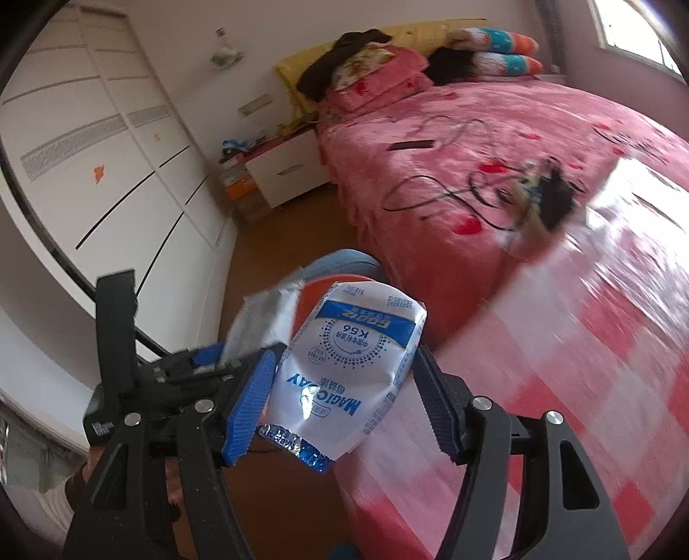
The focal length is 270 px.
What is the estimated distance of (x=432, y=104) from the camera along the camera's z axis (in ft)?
3.35

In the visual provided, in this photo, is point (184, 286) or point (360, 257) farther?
point (184, 286)

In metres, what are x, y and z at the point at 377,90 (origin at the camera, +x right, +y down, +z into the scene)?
(0.163, -1.091, 1.194)

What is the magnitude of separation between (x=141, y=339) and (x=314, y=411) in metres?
0.94

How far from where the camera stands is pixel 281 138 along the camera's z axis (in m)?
1.57

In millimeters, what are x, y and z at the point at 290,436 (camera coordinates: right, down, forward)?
(-22, 57, 87)

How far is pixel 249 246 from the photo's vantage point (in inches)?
65.52

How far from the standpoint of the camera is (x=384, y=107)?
1.27 m

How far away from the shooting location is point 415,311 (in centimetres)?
11.8

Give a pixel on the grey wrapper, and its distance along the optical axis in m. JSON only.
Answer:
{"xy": [263, 319], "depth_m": 0.230}

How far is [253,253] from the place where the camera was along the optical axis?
1.57 m

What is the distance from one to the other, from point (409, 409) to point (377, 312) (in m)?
0.06

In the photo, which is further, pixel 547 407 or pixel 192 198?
pixel 192 198

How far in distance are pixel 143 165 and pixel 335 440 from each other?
1542 mm

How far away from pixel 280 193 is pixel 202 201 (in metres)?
0.55

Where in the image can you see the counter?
(581, 366)

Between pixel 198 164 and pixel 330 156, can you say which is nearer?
pixel 330 156

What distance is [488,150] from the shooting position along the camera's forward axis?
21.50 inches

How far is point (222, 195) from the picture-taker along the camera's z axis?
184.3 cm
